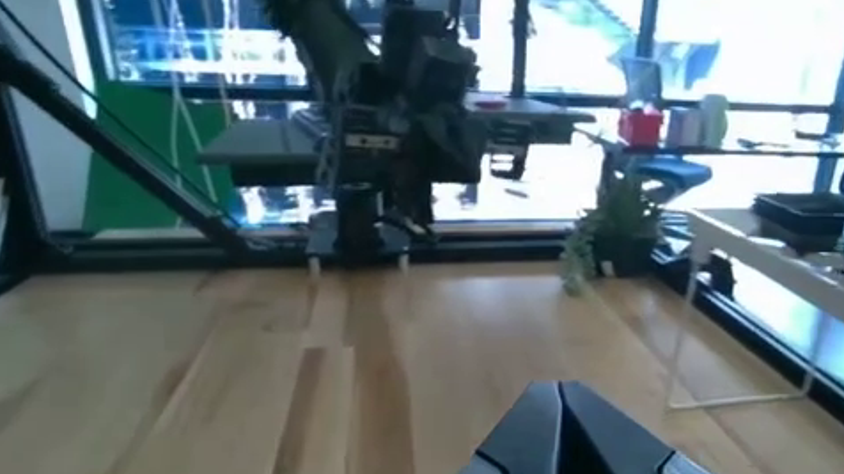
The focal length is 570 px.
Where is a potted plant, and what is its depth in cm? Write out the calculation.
Position in the image: (610, 242)
Opposite edges: (566, 244), (660, 216)
Size in the image = √((660 - 566)² + (244 - 216)²) = 98 px
True size ≈ 11.6 cm
Depth = focal length × true size / size in the image = 570 × 11.6 / 98 = 67.5 cm
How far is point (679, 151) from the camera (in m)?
2.465
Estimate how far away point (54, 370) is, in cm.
46.3
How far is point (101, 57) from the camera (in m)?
3.008
